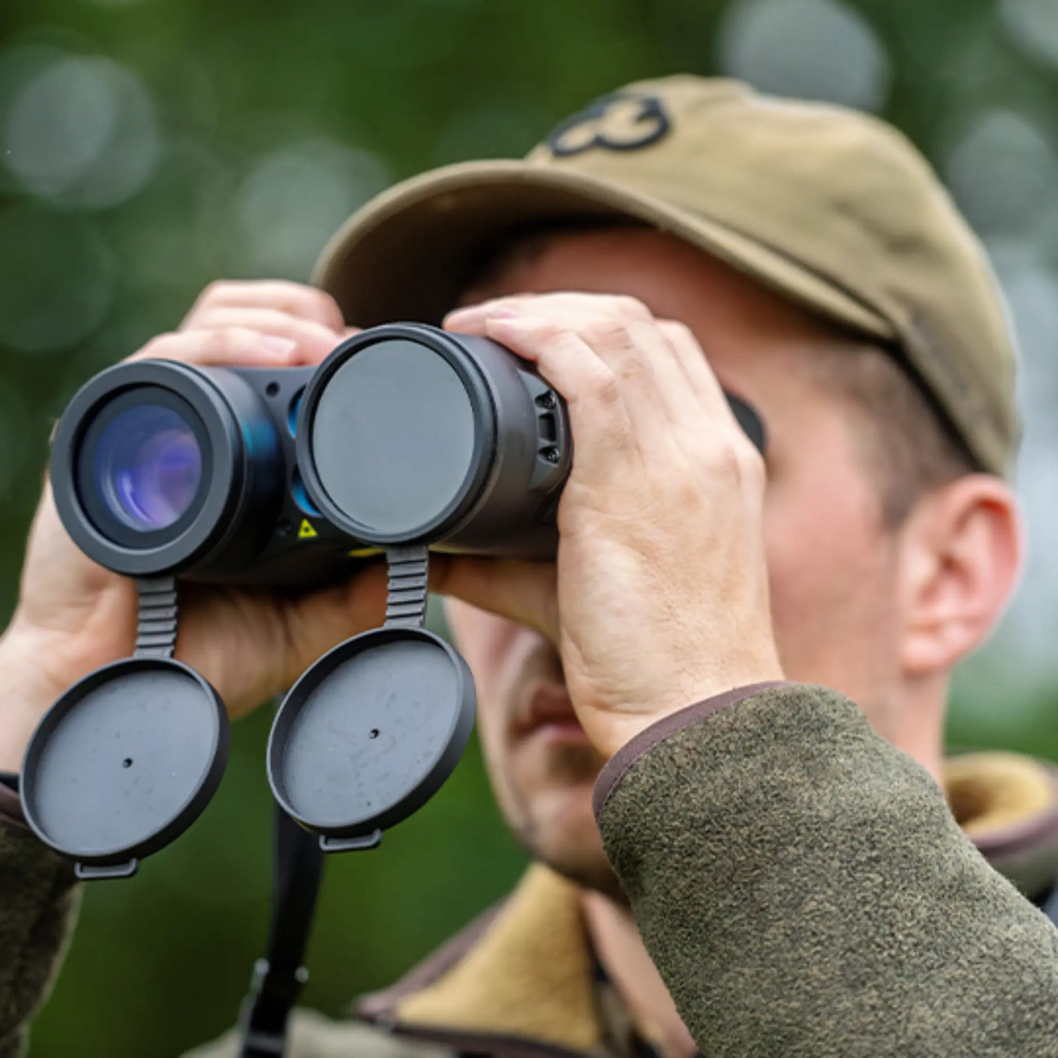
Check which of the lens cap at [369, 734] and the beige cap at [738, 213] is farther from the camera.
The beige cap is the more distant one.
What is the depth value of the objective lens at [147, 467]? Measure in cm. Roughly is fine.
Close to 63 cm.
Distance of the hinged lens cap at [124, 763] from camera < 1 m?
Yes
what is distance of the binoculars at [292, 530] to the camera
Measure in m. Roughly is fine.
The binoculars at [292, 530] sits about 0.62 m away.
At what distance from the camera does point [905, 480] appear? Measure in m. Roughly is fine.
0.76 m or so.
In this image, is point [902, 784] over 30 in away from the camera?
No
